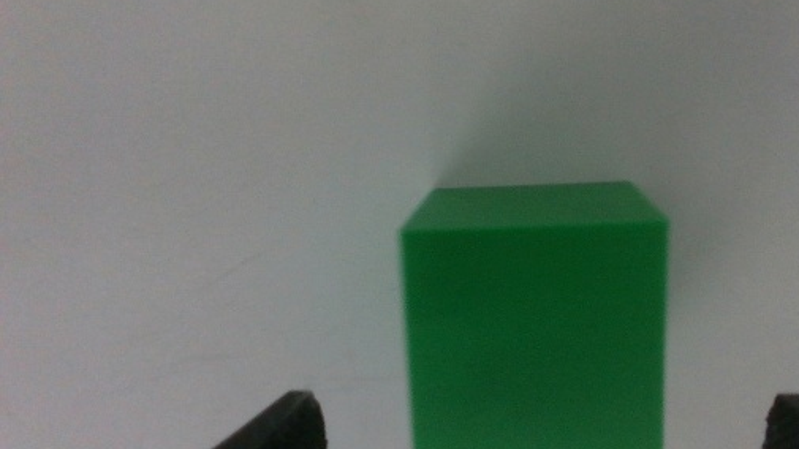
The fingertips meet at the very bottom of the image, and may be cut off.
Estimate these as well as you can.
Query: Would a 10 mm advance of the TCP along its approach vector fall short of the green square at <532, 260>? True or false?
Result: True
Query: Lining up with the green square at <532, 260> — what's the left/right and up/down move for the gripper? Tell me briefly.
Result: I'd say 2 mm left and 22 mm up.
